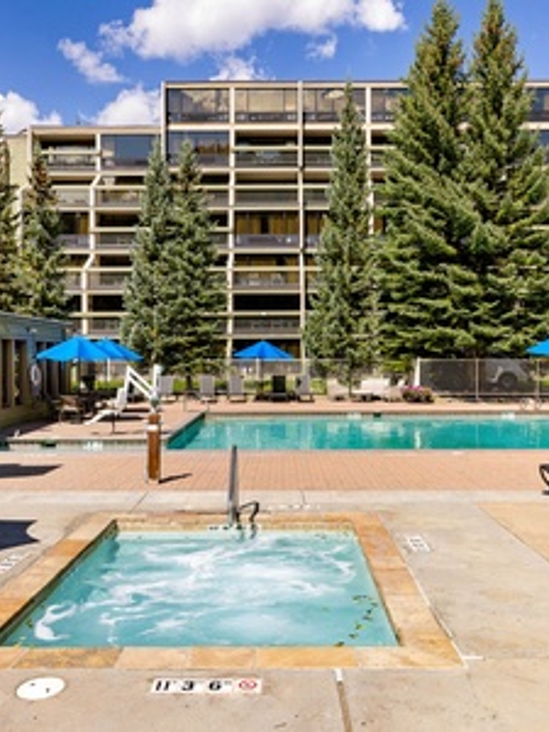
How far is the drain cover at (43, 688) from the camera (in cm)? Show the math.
Endpoints: (15, 693), (65, 684)
Actual span ≈ 31.0 cm
Span in pixels = √((65 - 15)² + (693 - 684)²) = 51 px
Focal length ≈ 690 px
Depth = focal length × actual span / span in pixels = 690 × 31.0 / 51 = 419.4 cm
